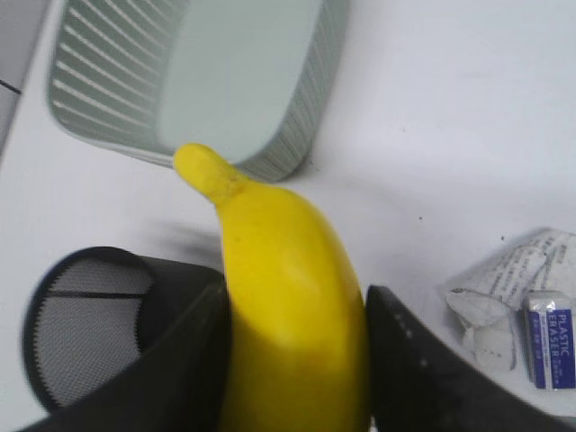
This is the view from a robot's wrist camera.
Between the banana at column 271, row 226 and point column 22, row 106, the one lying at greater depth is point column 22, row 106.
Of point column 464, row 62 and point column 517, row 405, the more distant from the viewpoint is point column 464, row 62.
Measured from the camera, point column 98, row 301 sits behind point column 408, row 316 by 142 millimeters.
